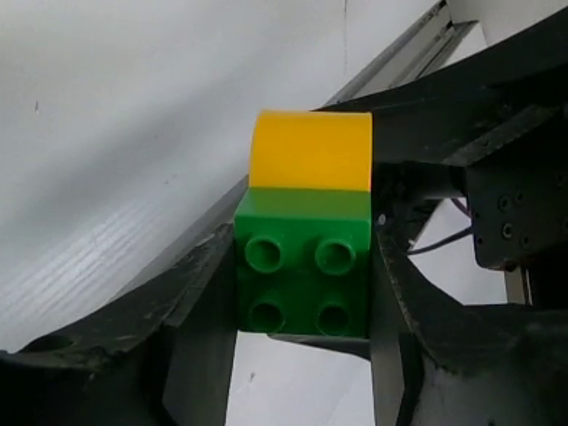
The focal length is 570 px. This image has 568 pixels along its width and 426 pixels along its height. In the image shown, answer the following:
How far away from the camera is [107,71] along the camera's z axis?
1.081ft

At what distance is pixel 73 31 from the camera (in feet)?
1.027

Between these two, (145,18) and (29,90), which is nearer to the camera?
(29,90)

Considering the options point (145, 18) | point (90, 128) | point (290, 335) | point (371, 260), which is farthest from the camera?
point (145, 18)

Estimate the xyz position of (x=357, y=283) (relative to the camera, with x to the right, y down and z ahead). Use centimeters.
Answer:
(1.8, 1.7, 13.6)

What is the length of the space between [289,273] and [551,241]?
0.297 feet

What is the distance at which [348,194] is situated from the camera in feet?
0.474

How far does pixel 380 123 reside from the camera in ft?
0.580

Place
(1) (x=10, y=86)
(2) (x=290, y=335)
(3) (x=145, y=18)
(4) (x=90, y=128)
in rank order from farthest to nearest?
1. (3) (x=145, y=18)
2. (4) (x=90, y=128)
3. (1) (x=10, y=86)
4. (2) (x=290, y=335)

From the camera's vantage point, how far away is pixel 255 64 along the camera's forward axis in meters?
0.420

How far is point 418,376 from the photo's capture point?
6.1 cm

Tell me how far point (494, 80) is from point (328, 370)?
360 mm

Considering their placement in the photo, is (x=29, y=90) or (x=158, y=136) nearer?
(x=29, y=90)

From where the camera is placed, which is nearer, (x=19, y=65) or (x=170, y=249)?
(x=19, y=65)

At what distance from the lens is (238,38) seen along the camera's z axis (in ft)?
1.336

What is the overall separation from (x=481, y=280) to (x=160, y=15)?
21.39 inches

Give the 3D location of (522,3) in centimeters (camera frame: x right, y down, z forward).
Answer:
(30.6, -26.9, 69.3)

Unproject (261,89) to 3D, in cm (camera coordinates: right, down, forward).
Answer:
(-1.6, -9.3, 42.5)

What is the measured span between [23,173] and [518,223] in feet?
0.774

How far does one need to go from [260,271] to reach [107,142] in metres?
0.224

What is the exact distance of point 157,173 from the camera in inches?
13.92

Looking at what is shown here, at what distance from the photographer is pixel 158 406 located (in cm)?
7.7

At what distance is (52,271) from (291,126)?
20.2 centimetres
